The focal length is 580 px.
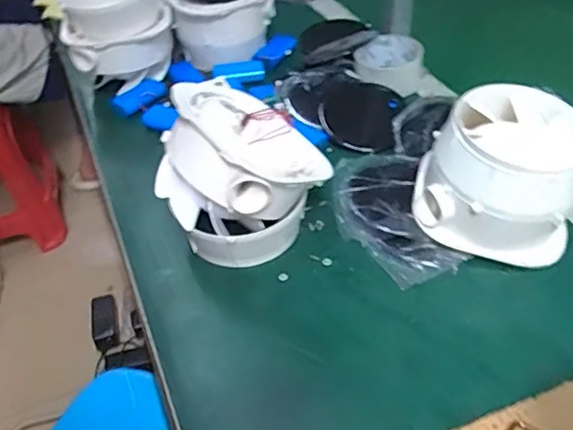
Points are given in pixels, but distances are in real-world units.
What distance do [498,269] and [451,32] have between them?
1177 millimetres

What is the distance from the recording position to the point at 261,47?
32.84 inches

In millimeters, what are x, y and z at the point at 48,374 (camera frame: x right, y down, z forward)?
(-613, 409, 1519)

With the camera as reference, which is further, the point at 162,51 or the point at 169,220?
the point at 162,51

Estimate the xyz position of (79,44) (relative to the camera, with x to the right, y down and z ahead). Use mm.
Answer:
(-274, -225, 754)

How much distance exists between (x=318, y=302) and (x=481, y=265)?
0.486 ft

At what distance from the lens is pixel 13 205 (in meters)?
1.57

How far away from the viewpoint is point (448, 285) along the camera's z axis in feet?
1.68

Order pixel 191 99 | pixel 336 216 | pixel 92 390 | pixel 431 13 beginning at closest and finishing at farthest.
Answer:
pixel 191 99, pixel 336 216, pixel 92 390, pixel 431 13

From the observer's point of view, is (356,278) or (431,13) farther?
(431,13)

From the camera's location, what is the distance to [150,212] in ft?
1.91

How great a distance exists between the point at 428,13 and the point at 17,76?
1104 mm

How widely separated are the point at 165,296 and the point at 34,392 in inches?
45.69

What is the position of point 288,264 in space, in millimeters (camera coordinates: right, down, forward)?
(1, 45, 545)

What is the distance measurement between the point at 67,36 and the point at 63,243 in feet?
3.66

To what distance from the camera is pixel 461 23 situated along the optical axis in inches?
59.48

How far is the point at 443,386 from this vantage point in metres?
0.46

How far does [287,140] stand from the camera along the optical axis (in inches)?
21.90

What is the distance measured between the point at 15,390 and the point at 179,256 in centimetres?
118.5

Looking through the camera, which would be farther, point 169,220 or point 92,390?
point 92,390

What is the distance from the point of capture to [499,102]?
54.2cm

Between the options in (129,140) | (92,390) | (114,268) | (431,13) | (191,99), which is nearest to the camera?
(191,99)

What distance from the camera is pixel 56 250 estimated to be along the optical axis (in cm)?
175.9
